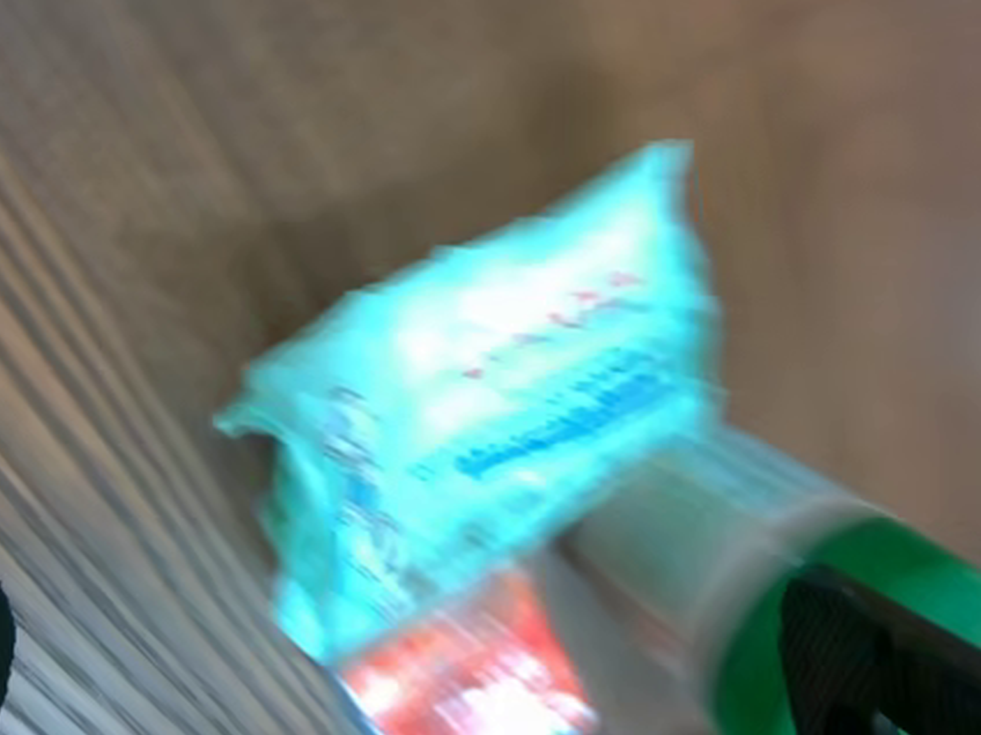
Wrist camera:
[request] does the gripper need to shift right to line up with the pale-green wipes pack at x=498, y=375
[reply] Yes.
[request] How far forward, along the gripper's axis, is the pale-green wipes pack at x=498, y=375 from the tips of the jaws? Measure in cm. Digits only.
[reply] 7.3
